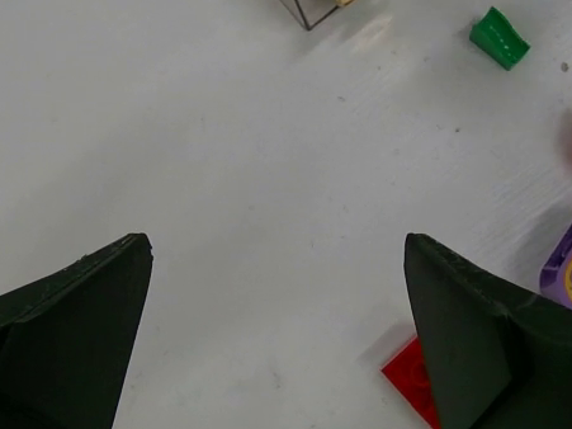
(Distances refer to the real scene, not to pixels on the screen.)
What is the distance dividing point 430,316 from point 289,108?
218mm

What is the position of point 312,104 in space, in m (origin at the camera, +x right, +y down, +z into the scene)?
(0.017, -0.070, 0.314)

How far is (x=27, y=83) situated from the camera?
0.365 meters

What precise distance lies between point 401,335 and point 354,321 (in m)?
0.028

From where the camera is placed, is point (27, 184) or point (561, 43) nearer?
point (561, 43)

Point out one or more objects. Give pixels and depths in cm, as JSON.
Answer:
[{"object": "red flat brick", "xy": [415, 375], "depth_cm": 26.6}]

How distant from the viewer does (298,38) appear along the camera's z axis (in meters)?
0.320

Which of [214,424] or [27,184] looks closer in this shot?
[214,424]

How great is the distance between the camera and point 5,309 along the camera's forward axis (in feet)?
0.299

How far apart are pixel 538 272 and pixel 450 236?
0.051 metres

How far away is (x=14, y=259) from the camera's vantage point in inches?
13.93

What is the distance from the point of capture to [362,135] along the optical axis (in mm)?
305

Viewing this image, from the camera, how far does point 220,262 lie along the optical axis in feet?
1.047

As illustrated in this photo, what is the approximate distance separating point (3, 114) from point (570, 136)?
385 mm

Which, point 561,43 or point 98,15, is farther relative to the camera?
point 98,15

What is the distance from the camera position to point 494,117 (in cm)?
28.8

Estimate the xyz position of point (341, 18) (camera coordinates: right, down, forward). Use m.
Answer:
(0.036, -0.127, 0.314)

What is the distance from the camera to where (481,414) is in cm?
9.1
